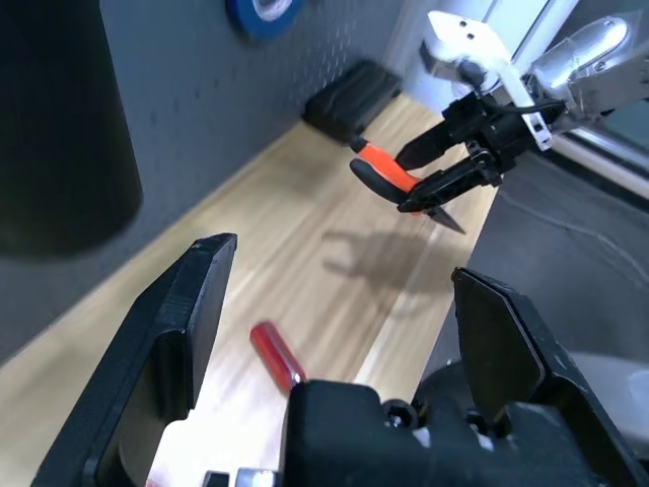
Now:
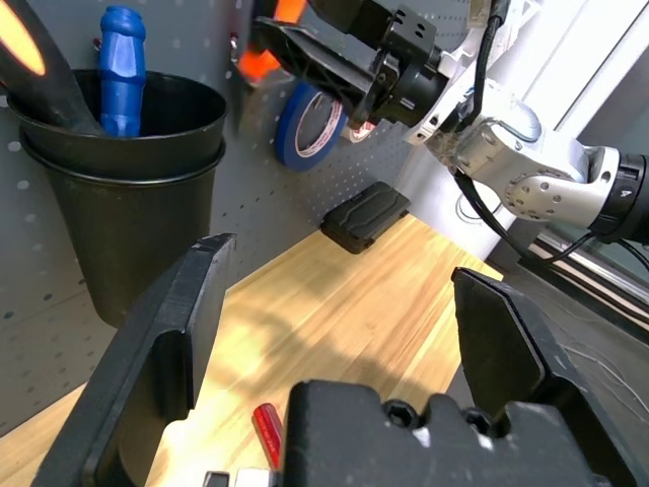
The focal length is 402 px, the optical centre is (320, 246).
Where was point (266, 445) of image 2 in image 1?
[269, 366]
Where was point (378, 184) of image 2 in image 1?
[364, 63]
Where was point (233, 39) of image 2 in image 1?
out of view
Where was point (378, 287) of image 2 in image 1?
hidden
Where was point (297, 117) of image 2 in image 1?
out of view
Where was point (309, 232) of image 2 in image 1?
[289, 126]
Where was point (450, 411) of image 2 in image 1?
on the gripper
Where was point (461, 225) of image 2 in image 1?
hidden
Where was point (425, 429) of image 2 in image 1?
on the gripper
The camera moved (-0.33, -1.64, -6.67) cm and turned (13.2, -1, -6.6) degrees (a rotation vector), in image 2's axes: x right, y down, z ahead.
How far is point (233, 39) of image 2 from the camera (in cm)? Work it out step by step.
In image 1: out of view, so can't triangulate
Estimated depth: about 28.5 cm
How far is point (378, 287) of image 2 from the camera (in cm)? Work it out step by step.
In image 1: hidden, so can't triangulate
Estimated depth: about 61.4 cm
